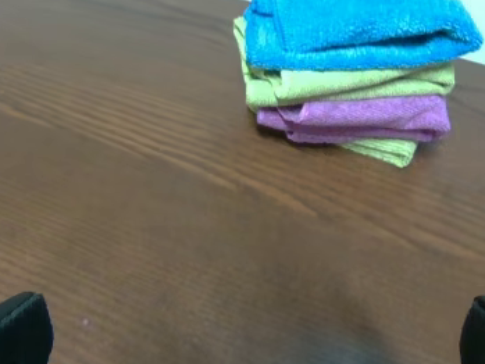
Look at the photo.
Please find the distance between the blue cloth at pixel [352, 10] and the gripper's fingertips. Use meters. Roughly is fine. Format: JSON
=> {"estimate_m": 0.28}
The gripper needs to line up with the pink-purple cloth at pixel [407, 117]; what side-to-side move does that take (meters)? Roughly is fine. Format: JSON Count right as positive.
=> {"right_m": 0.12}
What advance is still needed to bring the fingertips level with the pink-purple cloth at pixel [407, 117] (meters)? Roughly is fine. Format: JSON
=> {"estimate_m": 0.25}
